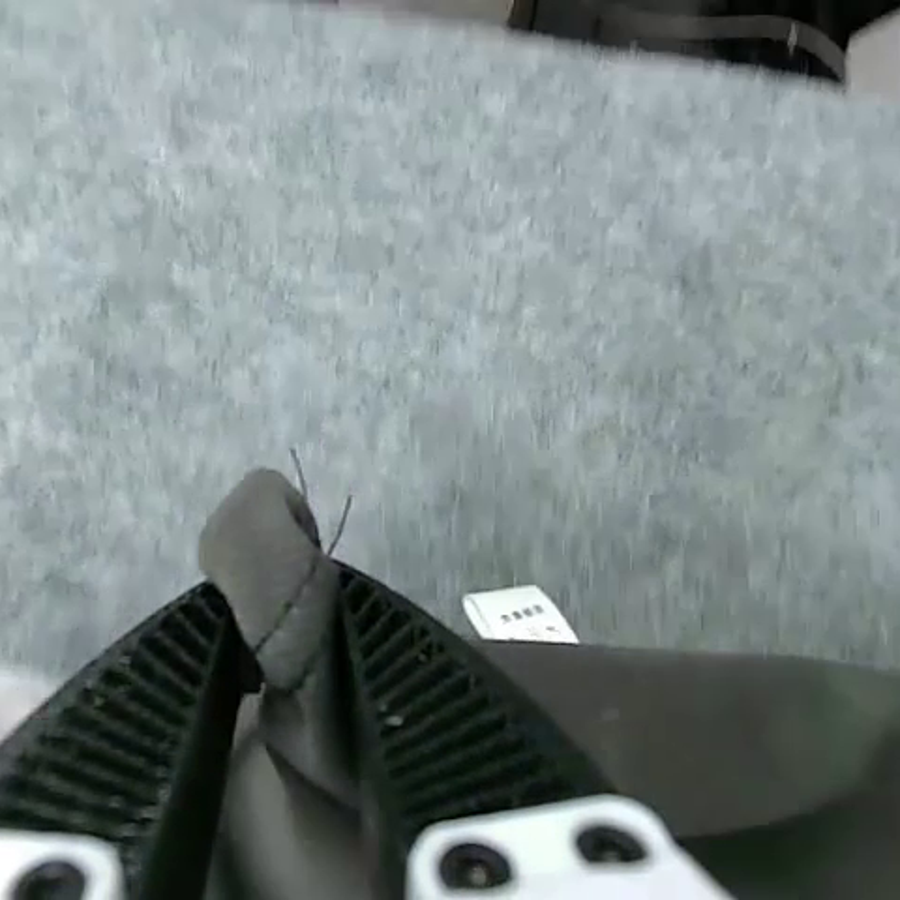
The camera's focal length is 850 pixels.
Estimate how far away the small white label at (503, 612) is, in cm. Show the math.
Physical span ≈ 2.2 cm
Endpoints: (463, 610), (562, 615)
Span in the image = sqrt((562 - 463)^2 + (615 - 610)^2) = 99 px
Depth = focal length * physical span / span in the image = 850 * 2.2 / 99 = 18.9 cm
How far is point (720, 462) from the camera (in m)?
0.204
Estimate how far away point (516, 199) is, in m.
0.222
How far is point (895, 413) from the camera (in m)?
0.207
